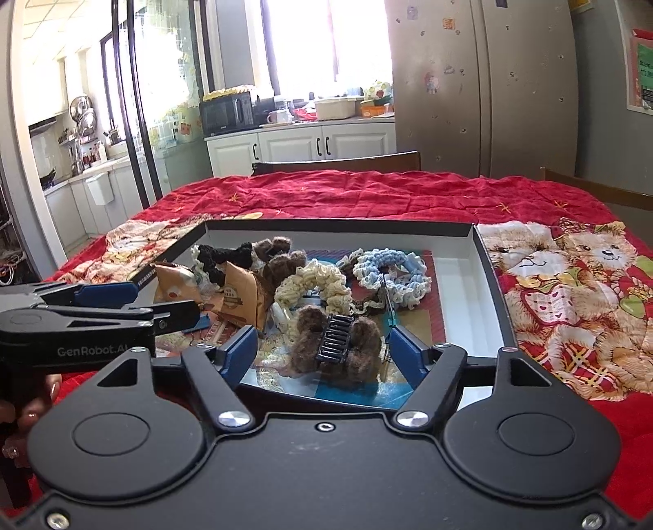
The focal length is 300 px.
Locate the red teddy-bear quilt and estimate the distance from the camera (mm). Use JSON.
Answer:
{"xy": [571, 293], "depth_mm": 205}

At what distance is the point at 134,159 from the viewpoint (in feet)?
5.082

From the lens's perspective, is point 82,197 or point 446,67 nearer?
point 446,67

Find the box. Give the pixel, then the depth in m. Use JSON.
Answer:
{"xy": [465, 326], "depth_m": 0.205}

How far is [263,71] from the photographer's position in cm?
201.6

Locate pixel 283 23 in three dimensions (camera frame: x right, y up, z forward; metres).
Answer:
(-0.320, 1.805, 1.829)

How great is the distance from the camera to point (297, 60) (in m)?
1.964

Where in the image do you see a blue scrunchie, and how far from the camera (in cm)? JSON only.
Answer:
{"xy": [391, 269], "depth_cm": 24.9}

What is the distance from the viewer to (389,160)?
0.722 metres

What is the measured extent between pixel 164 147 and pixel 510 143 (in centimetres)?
206.7

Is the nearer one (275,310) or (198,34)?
(275,310)

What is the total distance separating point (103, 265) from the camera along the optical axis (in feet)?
1.229

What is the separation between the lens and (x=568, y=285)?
0.226m

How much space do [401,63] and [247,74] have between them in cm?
143.6

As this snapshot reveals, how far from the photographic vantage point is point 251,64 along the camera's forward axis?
1.945 meters

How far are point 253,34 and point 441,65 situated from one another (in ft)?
5.206

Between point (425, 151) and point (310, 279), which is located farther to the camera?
point (425, 151)

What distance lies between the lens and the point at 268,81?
6.789 ft

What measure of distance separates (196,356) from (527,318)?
23.8cm

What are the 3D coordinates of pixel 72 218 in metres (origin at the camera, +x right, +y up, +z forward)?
(-2.965, 0.449, 2.631)
